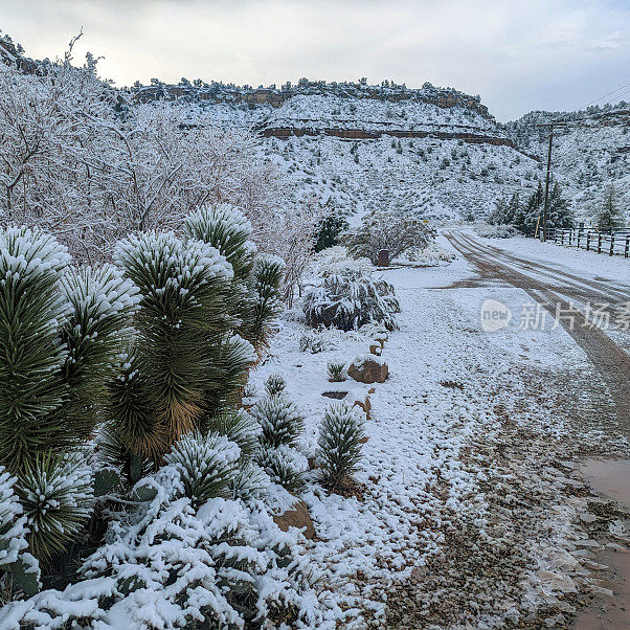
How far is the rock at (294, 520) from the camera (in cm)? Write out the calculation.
Opposite edges: (291, 506), (313, 539)
Actual size ~ 25.9 cm
Size in the image = sqrt((313 - 291)**2 + (539 - 506)**2) = 40 px
Focal length ~ 470 px
Depth = focal length * actual size / size in the image = 470 * 25.9 / 40 = 304.3 cm
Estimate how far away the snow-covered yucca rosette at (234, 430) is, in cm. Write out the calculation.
Opposite edges: (211, 419), (254, 454)
Actual size ~ 31.6 cm
Size in the image = sqrt((254 - 211)**2 + (454 - 419)**2) = 55 px
Depth = focal length * actual size / size in the image = 470 * 31.6 / 55 = 270.0 cm
